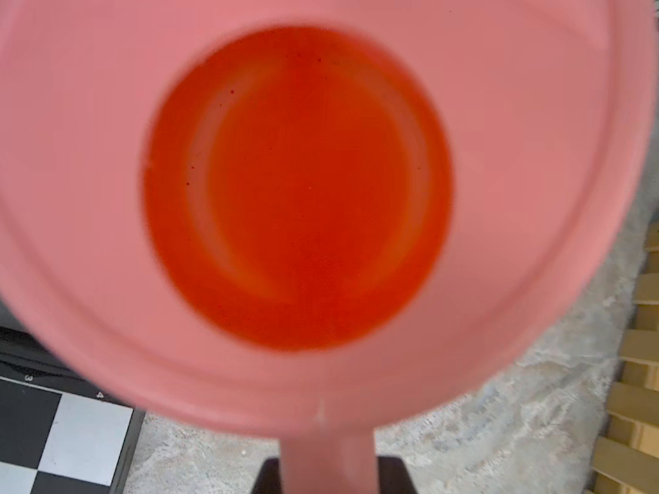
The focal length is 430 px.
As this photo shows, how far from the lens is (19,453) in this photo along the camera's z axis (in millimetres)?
216

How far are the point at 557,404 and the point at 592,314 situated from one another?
0.065 m

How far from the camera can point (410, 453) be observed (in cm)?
28.0

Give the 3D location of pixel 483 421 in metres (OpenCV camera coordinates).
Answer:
(0.102, 0.108, 0.288)

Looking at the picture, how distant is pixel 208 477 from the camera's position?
262mm

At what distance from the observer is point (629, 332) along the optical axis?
11.96 inches

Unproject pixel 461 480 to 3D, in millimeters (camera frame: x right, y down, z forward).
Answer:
(86, 141, 282)

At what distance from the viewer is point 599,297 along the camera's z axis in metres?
0.309

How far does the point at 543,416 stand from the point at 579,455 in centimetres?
3.5

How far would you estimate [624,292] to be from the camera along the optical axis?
1.025 ft

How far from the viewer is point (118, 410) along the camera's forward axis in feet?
0.734

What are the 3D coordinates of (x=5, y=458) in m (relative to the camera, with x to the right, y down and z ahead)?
(-0.159, 0.097, 0.215)

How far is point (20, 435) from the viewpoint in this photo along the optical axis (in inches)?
8.54

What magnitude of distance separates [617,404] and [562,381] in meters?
0.036

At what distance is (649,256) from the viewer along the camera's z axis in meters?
0.318
